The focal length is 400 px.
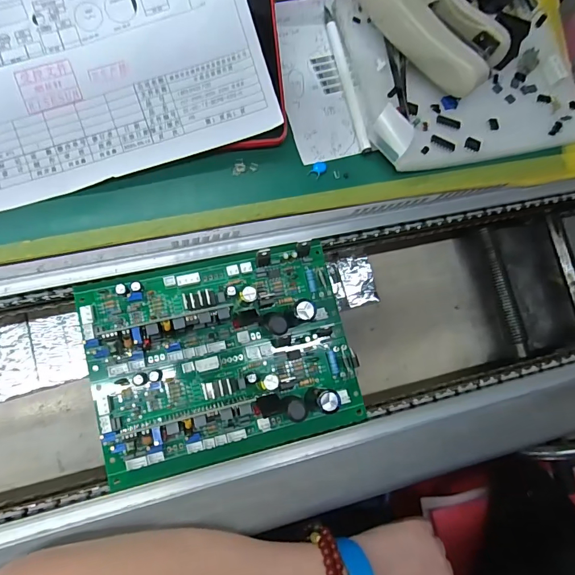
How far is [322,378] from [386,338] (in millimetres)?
153

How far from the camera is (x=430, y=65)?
311 mm

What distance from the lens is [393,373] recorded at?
41.5 centimetres

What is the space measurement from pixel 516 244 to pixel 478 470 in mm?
334

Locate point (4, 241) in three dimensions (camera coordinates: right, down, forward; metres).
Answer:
(-0.182, -0.030, 0.243)

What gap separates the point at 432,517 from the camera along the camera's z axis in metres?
0.575

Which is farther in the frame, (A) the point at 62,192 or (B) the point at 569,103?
(B) the point at 569,103

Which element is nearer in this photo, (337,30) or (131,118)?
(131,118)

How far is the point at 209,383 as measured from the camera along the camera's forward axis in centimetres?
27.0

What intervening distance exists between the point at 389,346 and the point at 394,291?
5.7cm

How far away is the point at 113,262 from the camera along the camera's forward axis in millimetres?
263

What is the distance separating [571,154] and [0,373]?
1.697 ft

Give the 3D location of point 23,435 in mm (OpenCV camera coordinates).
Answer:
(-229, 128, 324)

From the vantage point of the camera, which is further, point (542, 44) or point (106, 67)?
point (542, 44)

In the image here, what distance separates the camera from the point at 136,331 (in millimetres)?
233

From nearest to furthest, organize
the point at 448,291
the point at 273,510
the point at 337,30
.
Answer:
the point at 273,510 < the point at 337,30 < the point at 448,291

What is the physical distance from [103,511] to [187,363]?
102 millimetres

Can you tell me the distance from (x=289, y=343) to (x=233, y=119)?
0.529ft

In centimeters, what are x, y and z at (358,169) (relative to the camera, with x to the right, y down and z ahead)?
(5.2, -8.9, 31.3)

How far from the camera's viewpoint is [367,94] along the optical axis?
32.4cm

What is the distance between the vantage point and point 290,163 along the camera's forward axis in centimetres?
30.5

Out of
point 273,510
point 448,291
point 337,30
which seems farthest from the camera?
point 448,291

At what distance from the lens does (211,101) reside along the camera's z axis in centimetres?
28.0
